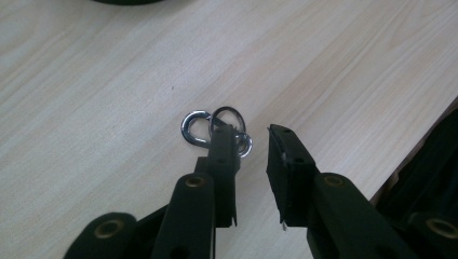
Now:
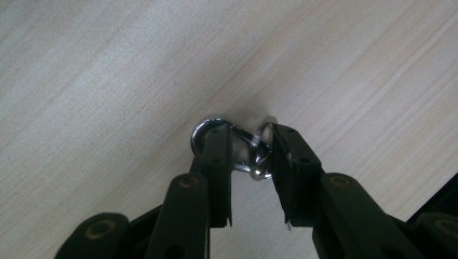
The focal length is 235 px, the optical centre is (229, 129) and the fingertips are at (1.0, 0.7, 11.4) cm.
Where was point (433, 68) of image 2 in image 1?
[366, 74]
